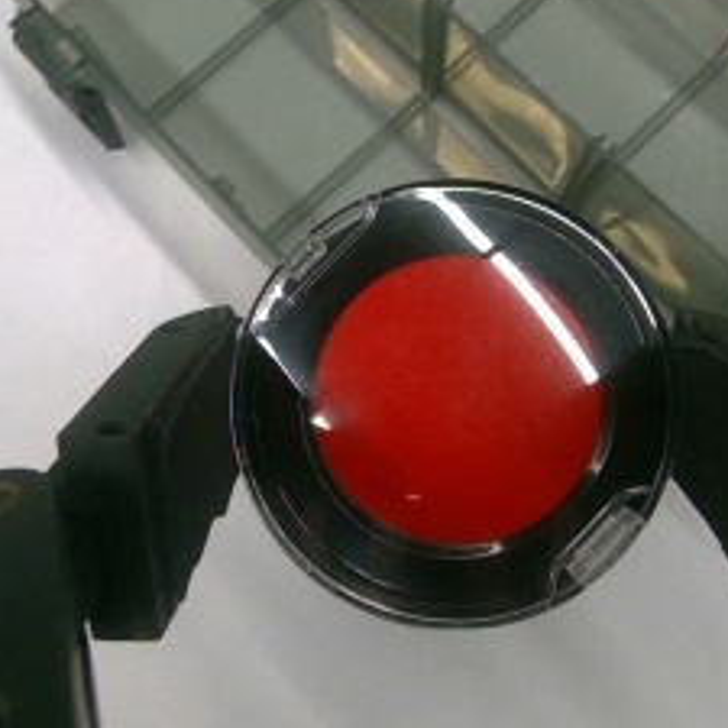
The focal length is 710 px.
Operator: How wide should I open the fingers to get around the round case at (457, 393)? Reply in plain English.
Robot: In reality, the round case at (457, 393) is 0.057 metres wide.
